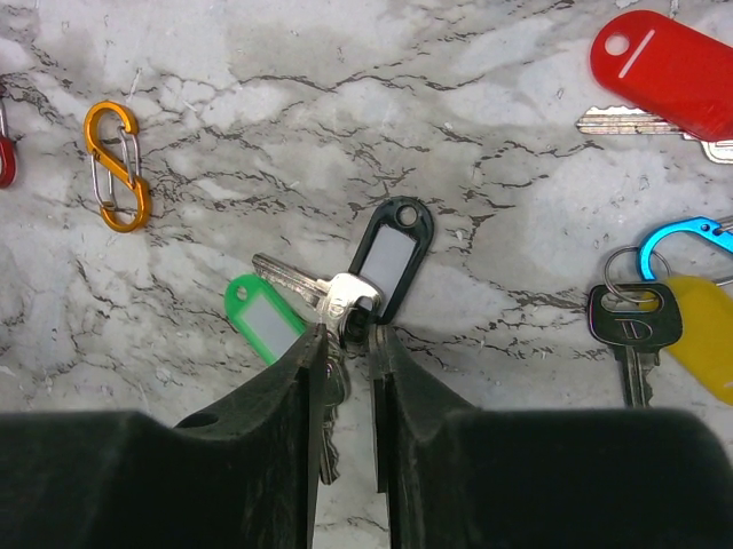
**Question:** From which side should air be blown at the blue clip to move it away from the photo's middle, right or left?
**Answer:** left

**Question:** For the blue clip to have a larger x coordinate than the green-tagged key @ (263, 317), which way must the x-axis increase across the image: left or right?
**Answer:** right

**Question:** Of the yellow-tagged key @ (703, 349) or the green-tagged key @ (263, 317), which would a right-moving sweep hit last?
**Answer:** the yellow-tagged key

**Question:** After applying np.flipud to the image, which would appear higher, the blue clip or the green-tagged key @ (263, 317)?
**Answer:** the green-tagged key

